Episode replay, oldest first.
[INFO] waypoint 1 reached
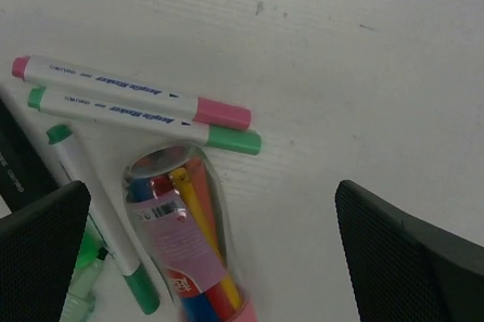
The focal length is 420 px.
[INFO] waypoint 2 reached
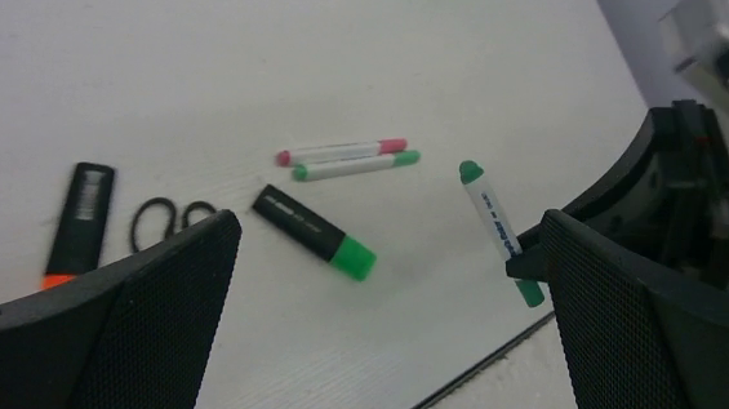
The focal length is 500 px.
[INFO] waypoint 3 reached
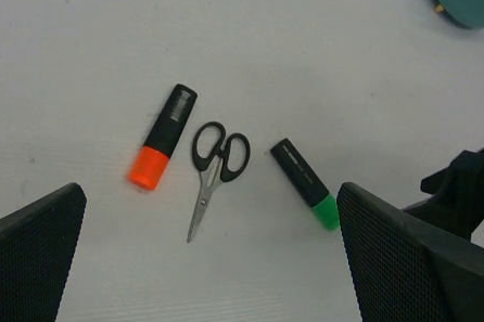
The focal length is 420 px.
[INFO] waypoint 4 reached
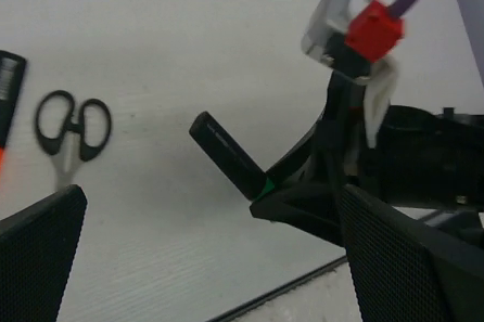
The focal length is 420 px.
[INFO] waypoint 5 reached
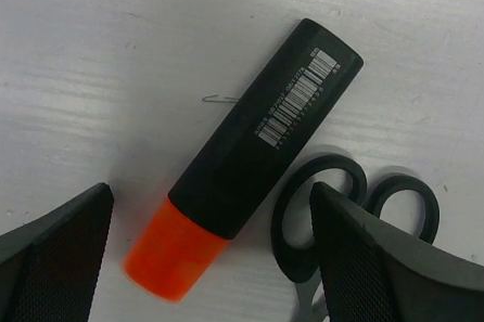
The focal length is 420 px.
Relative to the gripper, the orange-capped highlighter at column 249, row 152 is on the right.
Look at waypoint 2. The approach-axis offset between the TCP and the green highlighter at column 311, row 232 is 5.3 inches.
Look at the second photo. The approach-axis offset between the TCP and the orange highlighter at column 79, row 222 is 3.8 inches.
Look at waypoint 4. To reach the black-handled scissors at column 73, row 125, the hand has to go left.
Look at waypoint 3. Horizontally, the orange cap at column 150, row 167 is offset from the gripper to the left.
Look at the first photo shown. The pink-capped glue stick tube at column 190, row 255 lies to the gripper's left.
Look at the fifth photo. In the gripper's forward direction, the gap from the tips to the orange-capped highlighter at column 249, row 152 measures 0.2 inches.
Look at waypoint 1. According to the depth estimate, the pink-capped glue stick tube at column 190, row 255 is 8.1 inches from the camera.
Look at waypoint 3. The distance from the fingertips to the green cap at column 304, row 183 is 11.6 inches.
